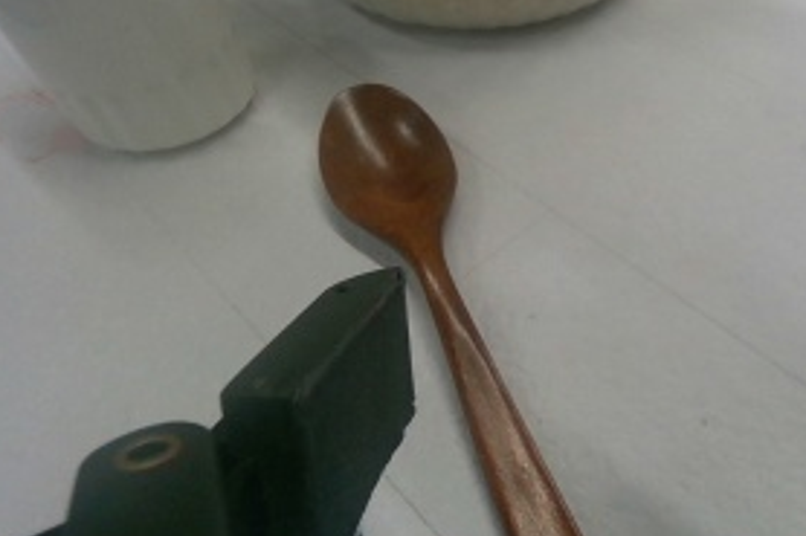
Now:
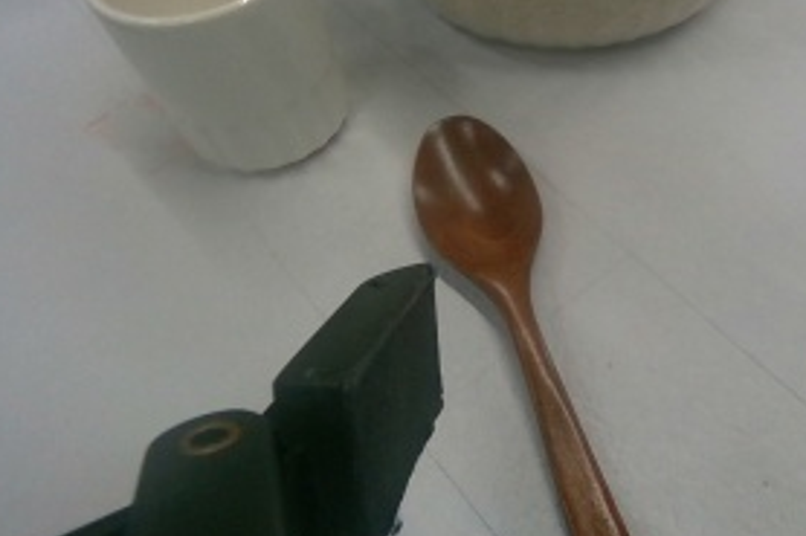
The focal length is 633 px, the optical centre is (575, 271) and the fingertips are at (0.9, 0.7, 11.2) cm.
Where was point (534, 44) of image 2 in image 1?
[450, 27]
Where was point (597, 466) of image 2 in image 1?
[519, 417]
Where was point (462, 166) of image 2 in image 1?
[373, 134]
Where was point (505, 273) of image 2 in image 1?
[417, 232]
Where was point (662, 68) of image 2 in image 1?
[581, 45]
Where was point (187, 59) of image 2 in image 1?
[58, 12]
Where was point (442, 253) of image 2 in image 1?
[352, 219]
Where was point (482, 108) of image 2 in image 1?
[395, 81]
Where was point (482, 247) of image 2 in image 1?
[394, 210]
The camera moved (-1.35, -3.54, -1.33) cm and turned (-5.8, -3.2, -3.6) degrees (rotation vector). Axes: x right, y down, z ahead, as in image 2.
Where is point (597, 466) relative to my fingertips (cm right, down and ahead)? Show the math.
In image 1: (519, 417)
Lens distortion: small
Without the rotation = (519, 417) rotated by (5.8, 3.2, 3.6) degrees = (548, 348)
Disparity in y = 348 - 466 = -118 px
Pixels from centre = 348 - 271 = 77 px
Depth = (focal length * move down - pixels from centre * move ahead) / disparity = (633 * (-3.54) - 77 * (-1.33)) / (-118) = (-2240.82 - (-102.41)) / (-118) = -2138.41 / (-118) = 18.1 cm
Right of the camera = (x - centre x) * depth / focal length = (597 - 575) * 18.1 / 633 = 0.6 cm
Down from the camera = (y - centre y) * depth / focal length = (466 - 271) * 18.1 / 633 = 5.6 cm
From the fingertips = (right, down, depth) - fingertips = (0.6, 5.6, 18.1) - (0.9, 0.7, 11.2) = (-0.3, 4.9, 6.9) cm
If I closed now, would that point be between the fingertips? no
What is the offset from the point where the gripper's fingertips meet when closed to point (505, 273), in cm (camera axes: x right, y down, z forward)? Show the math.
In image 1: (417, 232)
Lens distortion: small
Without the rotation = (417, 232) rotated by (5.8, 3.2, 3.6) degrees = (457, 159)
Disparity in y = 159 - 273 = -114 px
Pixels from centre = 159 - 271 = -112 px
Depth = (focal length * move down - pixels from centre * move ahead) / disparity = (633 * (-3.54) - (-112) * (-1.33)) / (-114) = (-2240.82 - 148.96) / (-114) = -2389.78 / (-114) = 21.0 cm
Right of the camera = (x - centre x) * depth / focal length = (505 - 575) * 21.0 / 633 = -2.3 cm
Down from the camera = (y - centre y) * depth / focal length = (273 - 271) * 21.0 / 633 = 0.1 cm
From the fingertips = (right, down, depth) - fingertips = (-2.3, 0.1, 21.0) - (0.9, 0.7, 11.2) = (-3.2, -0.6, 9.8) cm
If I closed now, would that point be between the fingertips? no
